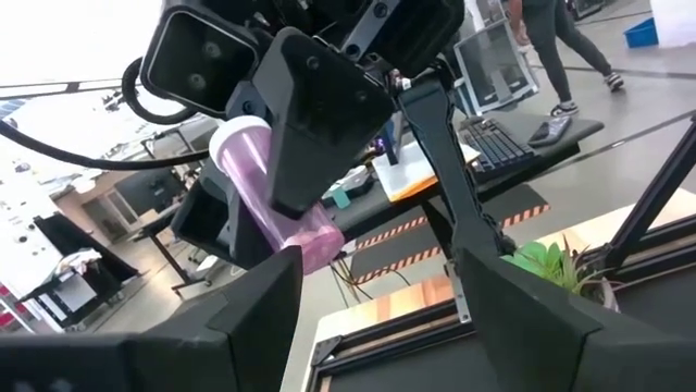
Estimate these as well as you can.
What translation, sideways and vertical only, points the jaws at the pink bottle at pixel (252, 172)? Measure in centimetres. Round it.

4 centimeters to the left / 2 centimeters up

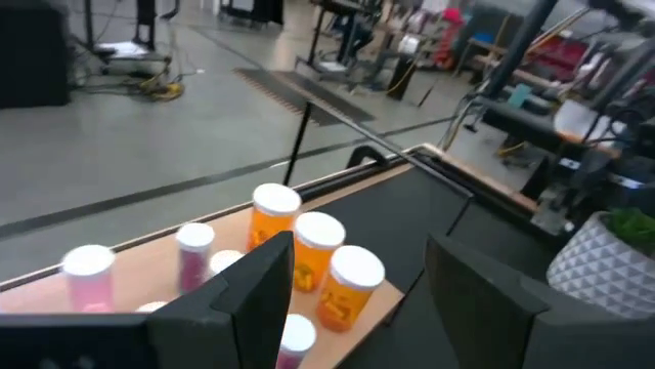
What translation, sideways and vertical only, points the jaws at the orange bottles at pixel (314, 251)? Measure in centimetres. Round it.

2 centimeters to the left / 9 centimeters down

